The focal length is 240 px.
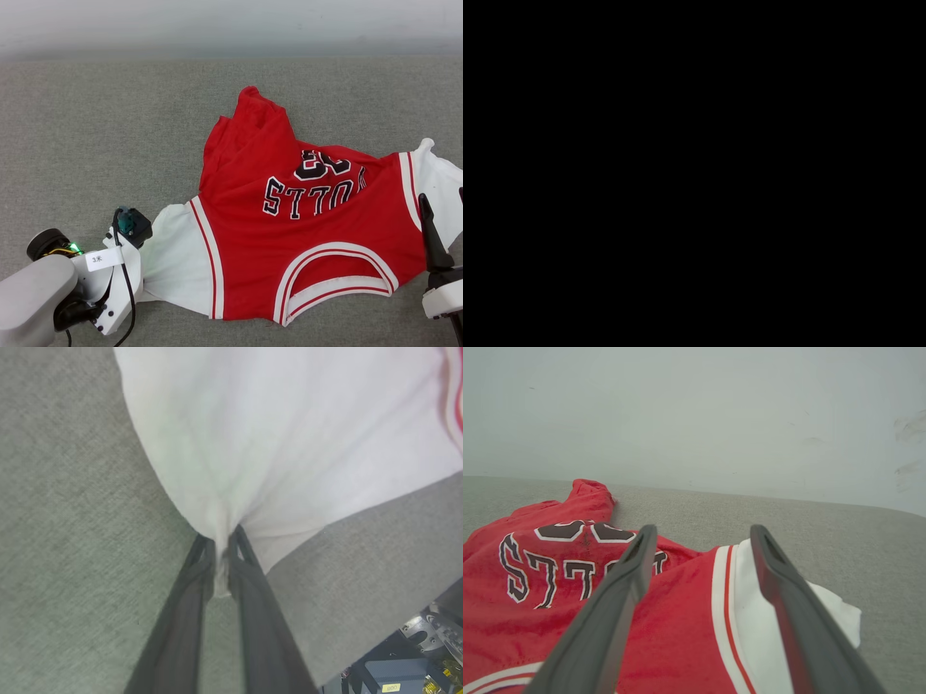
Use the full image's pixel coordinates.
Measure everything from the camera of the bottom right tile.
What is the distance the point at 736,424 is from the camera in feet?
1.669

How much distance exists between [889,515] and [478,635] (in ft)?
1.773

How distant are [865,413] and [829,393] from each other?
8.5 cm

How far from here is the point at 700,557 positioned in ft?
0.740

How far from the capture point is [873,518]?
0.359m

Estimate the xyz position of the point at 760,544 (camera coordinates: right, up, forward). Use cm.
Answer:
(2.6, -0.9, 9.2)

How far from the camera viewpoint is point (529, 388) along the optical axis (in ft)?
1.807

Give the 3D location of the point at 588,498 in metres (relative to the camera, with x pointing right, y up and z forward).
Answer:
(-0.135, 0.029, 0.300)

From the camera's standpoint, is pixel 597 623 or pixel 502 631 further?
pixel 502 631

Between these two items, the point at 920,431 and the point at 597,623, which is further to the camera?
the point at 920,431

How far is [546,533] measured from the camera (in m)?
0.200

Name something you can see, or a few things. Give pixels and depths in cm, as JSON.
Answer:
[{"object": "pale wall", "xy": [702, 409], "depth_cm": 50.4}]

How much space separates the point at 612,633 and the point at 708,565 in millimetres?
157

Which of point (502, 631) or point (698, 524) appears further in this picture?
point (698, 524)

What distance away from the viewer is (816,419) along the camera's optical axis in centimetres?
47.3

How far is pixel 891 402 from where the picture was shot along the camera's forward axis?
42.9 cm

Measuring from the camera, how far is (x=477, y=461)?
2.290ft

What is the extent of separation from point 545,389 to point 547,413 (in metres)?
0.055
